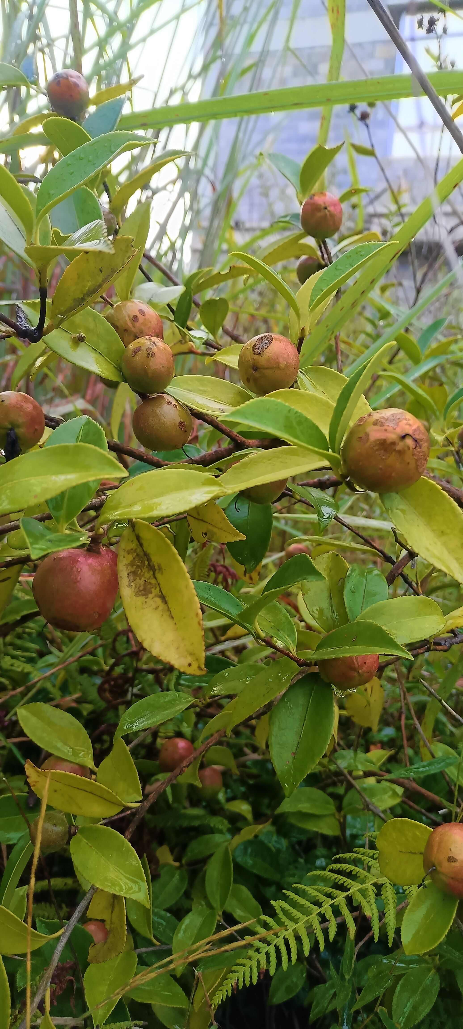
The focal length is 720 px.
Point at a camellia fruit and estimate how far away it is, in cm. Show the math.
Pixel: (386, 451)
Opposite edges: (343, 473), (425, 429)
Apparent span = sqrt((425 - 343)^2 + (473 - 429)^2) = 93 px
Actual span ≈ 3.3 cm
Distance from the camera = focal length * actual span / apparent span = 720 * 3.3 / 93 = 25.5 cm
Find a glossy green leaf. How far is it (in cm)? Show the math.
Pixel: (300, 730)
Opposite edges: (285, 793), (315, 675)
Apparent span = sqrt((315 - 285)^2 + (793 - 675)^2) = 122 px
Actual span ≈ 5.2 cm
Distance from the camera = focal length * actual span / apparent span = 720 * 5.2 / 122 = 30.7 cm
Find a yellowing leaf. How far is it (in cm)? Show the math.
Pixel: (160, 599)
Opposite edges: (132, 524), (190, 674)
Apparent span = sqrt((190 - 132)^2 + (674 - 524)^2) = 161 px
Actual span ≈ 5.6 cm
Distance from the camera = focal length * actual span / apparent span = 720 * 5.6 / 161 = 25.0 cm
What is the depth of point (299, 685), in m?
0.321
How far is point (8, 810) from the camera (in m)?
0.363
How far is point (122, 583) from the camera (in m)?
0.255
